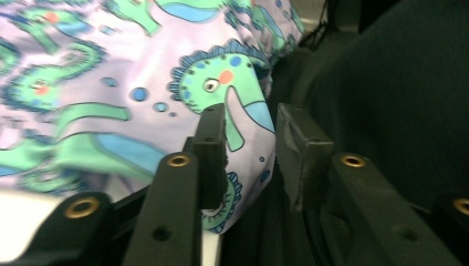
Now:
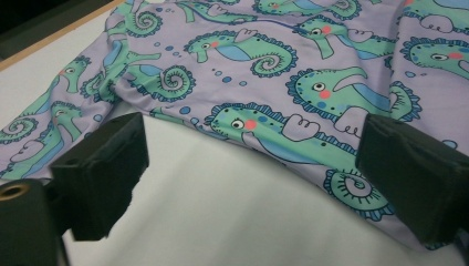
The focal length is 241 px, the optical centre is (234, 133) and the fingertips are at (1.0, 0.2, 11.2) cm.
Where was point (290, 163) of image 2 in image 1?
out of view
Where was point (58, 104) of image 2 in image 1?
out of view
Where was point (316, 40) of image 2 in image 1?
[34, 32]
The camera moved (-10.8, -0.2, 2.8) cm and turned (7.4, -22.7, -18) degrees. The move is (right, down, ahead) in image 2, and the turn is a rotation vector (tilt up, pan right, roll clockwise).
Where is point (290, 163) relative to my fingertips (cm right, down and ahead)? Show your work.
Match in image 1: out of view, so can't triangulate
Estimated depth ≈ 13.7 cm
Right of the camera = (x - centre x) × depth / focal length = (290 - 234) × 13.7 / 241 = 3.2 cm
Down from the camera = (y - centre y) × depth / focal length = (163 - 133) × 13.7 / 241 = 1.7 cm
From the fingertips = (right, down, depth) - fingertips = (3.2, 1.7, 13.7) - (1.0, 0.2, 11.2) = (2.2, 1.5, 2.5) cm
Would closing now pinch that exact spot? no
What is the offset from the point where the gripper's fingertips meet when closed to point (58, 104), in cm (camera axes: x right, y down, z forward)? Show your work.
Match in image 1: out of view, so can't triangulate
Estimated depth ≈ 20.9 cm
Right of the camera ≈ -15.4 cm
Down from the camera ≈ -2.6 cm
From the fingertips = (right, down, depth) - fingertips = (-15.4, -2.6, 20.9) - (1.0, 0.2, 11.2) = (-16.4, -2.8, 9.7) cm
Would closing now pinch that exact spot? no
